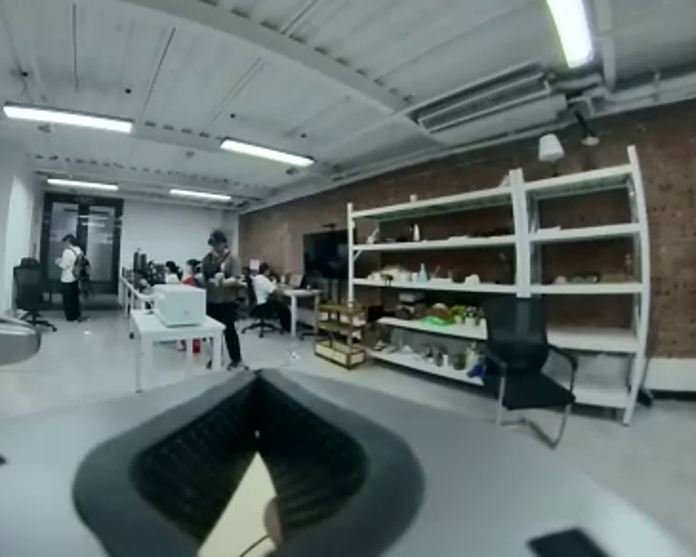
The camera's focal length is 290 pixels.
- Guess how far the spot at [313, 306] is from the lens. Use m. Just the number.
= 4.88
- Guess how far the spot at [376, 317] is from the lens. Use m. Just the number.
= 3.51
- Guess how far the spot at [117, 296] is from the lens. Use m. Just the number.
= 4.35
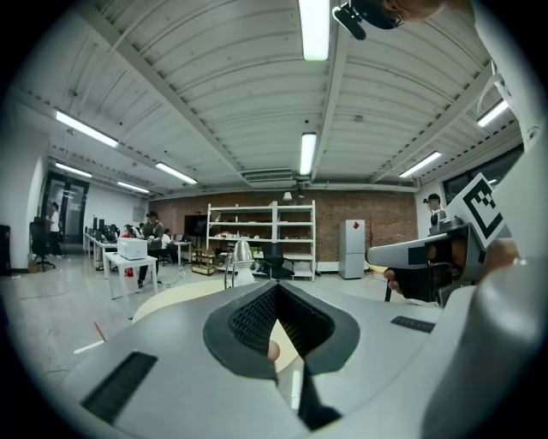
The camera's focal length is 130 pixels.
- Guess how far the spot at [221, 109] is from the lens. Use m. Just the number.
= 1.40
- Guess how far the spot at [170, 210] is from the lens. Use m. Just the number.
= 4.42
- Guess how far the spot at [264, 277] is from the lens. Use m. Just the number.
= 3.04
